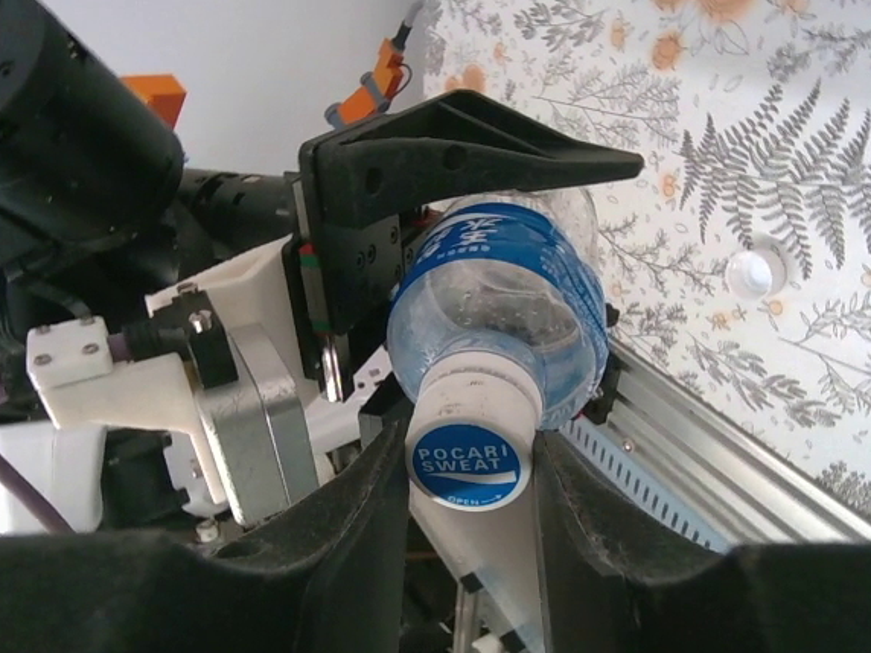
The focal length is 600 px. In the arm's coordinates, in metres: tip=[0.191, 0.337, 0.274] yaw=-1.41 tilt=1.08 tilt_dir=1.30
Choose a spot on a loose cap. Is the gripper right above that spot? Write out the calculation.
Loose cap: pixel (756, 270)
Going straight down, the gripper lands at: (544, 411)
Offset right in the picture ~ -0.105 m (as if seen from straight overhead; perspective puts the point's pixel right of the landing spot)
Offset up in the picture ~ -0.036 m (as if seen from straight overhead; perspective puts the point's pixel above the landing spot)
Picture right, in the arm's axes = (cos(yaw), sin(yaw)) = (cos(-1.41), sin(-1.41)) = (0.160, -0.987)
Picture up, in the arm's axes = (-sin(yaw), cos(yaw)) = (0.987, 0.160)
Move = offset right * picture right + offset up * picture up = -0.105 * (0.160, -0.987) + (-0.036) * (0.987, 0.160) = (-0.052, 0.098) m
New position = tip + move = (0.191, 0.337) + (-0.052, 0.098) = (0.139, 0.435) m
Distance to move = sqrt((-0.052)**2 + 0.098**2) = 0.111 m
Lined up (within 0.02 m)? 0.111 >= 0.02, so no
